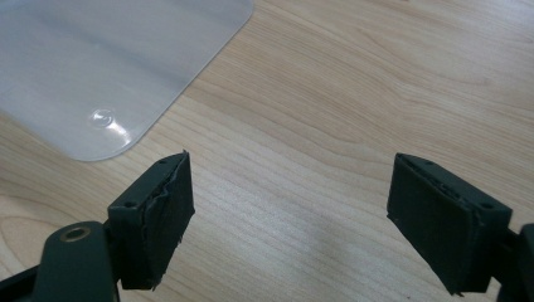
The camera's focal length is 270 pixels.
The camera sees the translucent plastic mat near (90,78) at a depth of 6.8 inches.
